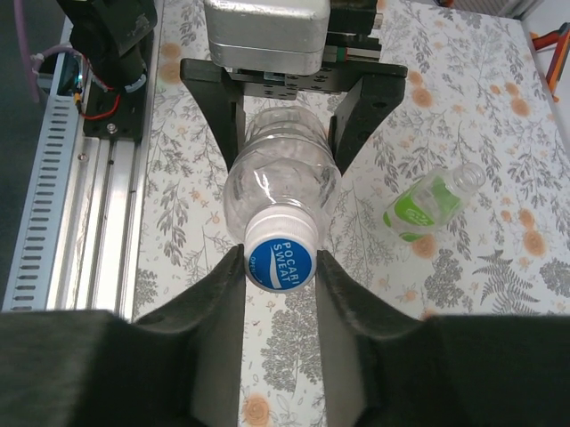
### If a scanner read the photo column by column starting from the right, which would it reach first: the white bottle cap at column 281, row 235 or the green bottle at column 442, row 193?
The green bottle

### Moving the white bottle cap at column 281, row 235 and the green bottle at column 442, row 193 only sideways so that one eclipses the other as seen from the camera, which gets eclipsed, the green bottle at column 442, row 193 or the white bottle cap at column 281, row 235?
The green bottle

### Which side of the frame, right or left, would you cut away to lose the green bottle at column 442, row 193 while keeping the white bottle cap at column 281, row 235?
Right

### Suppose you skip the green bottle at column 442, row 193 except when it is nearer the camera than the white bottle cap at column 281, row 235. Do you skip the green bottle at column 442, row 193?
Yes

